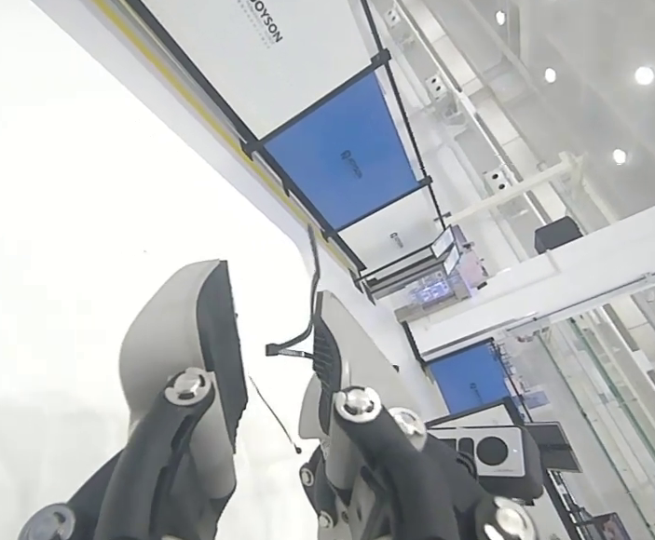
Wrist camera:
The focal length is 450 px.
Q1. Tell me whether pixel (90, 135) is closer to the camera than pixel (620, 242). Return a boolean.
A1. true

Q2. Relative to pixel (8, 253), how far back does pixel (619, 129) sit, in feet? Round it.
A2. 12

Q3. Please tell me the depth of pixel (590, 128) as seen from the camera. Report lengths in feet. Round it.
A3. 14

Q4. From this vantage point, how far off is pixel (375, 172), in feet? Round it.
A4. 10

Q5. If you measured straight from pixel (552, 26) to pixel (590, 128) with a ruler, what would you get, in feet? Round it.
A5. 3

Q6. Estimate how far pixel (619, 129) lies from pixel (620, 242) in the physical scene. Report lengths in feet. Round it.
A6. 4

